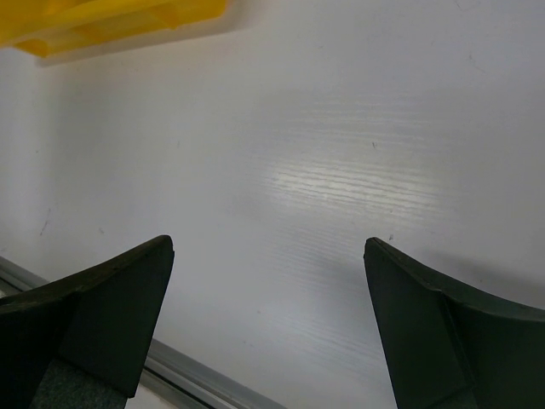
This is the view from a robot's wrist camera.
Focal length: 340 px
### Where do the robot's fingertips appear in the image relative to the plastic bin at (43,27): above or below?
Below.

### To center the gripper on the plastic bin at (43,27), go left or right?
Left.

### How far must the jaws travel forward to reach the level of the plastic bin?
27.7 cm.

